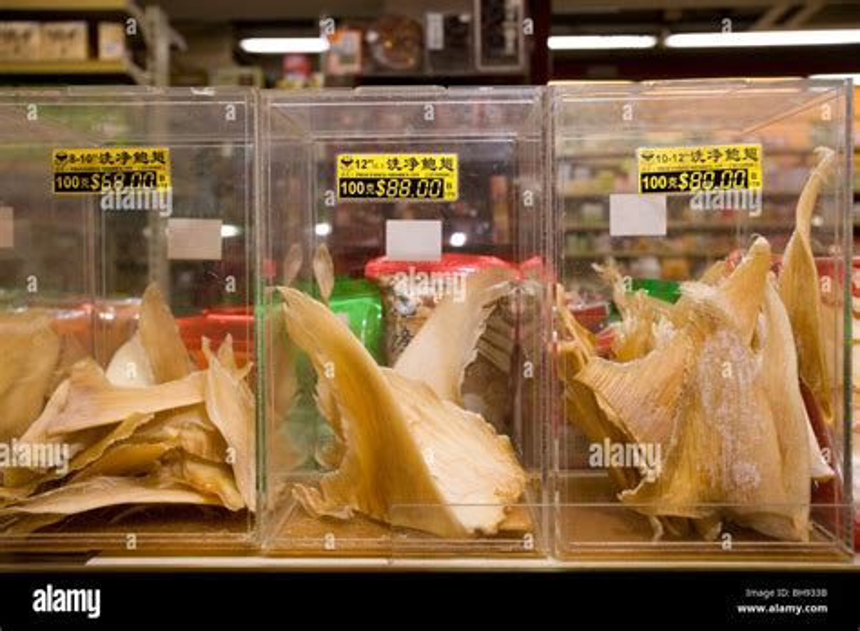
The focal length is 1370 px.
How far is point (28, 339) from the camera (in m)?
1.259
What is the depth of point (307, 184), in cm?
134.5
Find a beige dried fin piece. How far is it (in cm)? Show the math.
Location: (808, 289)
Opposite edges: (819, 151), (830, 423)
Size in pixels = √((830 − 819)² + (423 − 151)²) = 272 px
Physical size ≈ 23.3 cm
Distance = focal length × physical size ÷ size in pixels = 1370 × 23.3 ÷ 272 = 117.4 cm
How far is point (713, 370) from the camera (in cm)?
114.3
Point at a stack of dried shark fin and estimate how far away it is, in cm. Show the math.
Location: (713, 392)
Opposite edges: (670, 533), (822, 149)
Size in pixels = √((822 − 670)² + (533 − 149)²) = 413 px
Physical size ≈ 34.6 cm
Distance = focal length × physical size ÷ size in pixels = 1370 × 34.6 ÷ 413 = 114.8 cm
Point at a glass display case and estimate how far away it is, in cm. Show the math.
Location: (403, 320)
Opposite edges: (403, 91), (403, 555)
Size in pixels = 555 − 91 = 464 px
Physical size ≈ 42.1 cm
Distance = focal length × physical size ÷ size in pixels = 1370 × 42.1 ÷ 464 = 124.3 cm
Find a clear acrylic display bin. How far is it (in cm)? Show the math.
Location: (704, 320)
Opposite edges: (704, 84), (704, 559)
Size in pixels = 559 − 84 = 475 px
Physical size ≈ 40.6 cm
Distance = focal length × physical size ÷ size in pixels = 1370 × 40.6 ÷ 475 = 117.1 cm
